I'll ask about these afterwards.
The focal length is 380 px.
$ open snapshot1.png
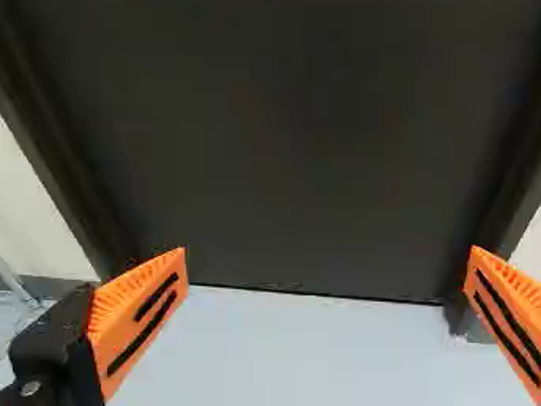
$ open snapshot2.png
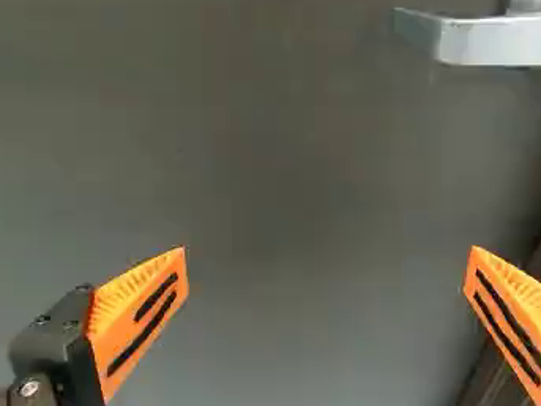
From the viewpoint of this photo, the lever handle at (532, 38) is 7 inches away.
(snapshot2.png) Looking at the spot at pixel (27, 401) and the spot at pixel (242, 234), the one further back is the spot at pixel (242, 234).
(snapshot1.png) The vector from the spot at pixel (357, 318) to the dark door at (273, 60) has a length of 28 inches.
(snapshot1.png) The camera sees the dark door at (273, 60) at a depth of 25 inches.
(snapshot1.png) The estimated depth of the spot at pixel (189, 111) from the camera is 29 inches.
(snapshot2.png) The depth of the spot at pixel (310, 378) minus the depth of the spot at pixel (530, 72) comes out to 11 inches.
